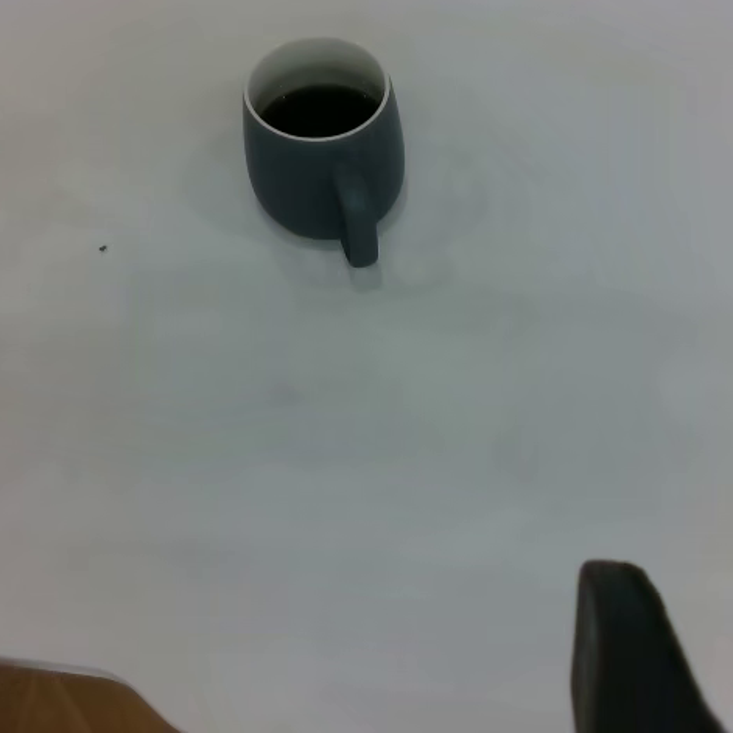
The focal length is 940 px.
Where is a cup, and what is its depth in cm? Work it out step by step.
Position in the image: (319, 106)
Edges: (316, 39), (330, 238)
Apparent size = √((330 − 316)² + (238 − 39)²) = 199 px
Real size ≈ 11.6 cm
Distance = focal length × real size ÷ apparent size = 940 × 11.6 ÷ 199 = 54.8 cm
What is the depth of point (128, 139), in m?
0.615
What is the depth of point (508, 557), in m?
0.483
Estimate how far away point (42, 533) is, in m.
0.490
